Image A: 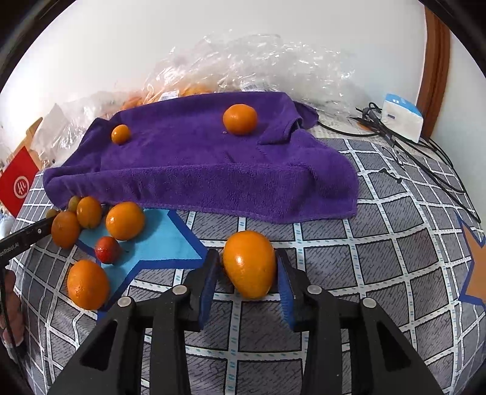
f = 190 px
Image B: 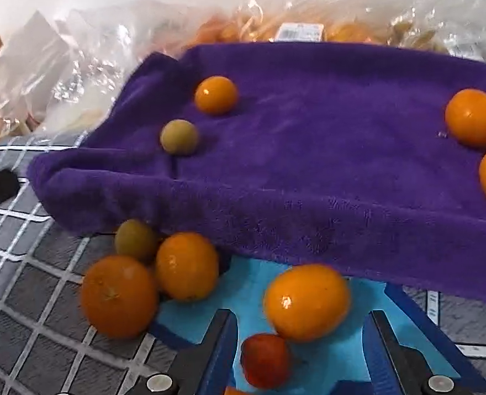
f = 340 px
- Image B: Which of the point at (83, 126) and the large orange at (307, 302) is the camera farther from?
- It's the point at (83, 126).
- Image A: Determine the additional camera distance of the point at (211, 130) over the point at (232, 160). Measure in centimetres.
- The gap is 5.2 cm.
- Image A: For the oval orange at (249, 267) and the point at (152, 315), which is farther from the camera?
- The farther one is the oval orange at (249, 267).
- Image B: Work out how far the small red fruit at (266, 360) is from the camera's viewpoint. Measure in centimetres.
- Roughly 11.6 cm from the viewpoint.
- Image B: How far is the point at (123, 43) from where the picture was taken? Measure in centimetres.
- Somewhere near 36.2 cm.
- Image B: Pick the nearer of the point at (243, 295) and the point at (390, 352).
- Looks like the point at (390, 352).
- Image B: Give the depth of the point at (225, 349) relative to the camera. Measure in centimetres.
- About 9.5 cm from the camera.
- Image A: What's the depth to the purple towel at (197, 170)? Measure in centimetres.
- Roughly 13.2 cm.
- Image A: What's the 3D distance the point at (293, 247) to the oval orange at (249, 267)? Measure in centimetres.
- I get 4.4 cm.
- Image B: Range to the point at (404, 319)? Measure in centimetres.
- It's roughly 13.0 cm from the lens.
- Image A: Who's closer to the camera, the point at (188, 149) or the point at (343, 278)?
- It's the point at (343, 278).
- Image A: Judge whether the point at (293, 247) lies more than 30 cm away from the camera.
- no
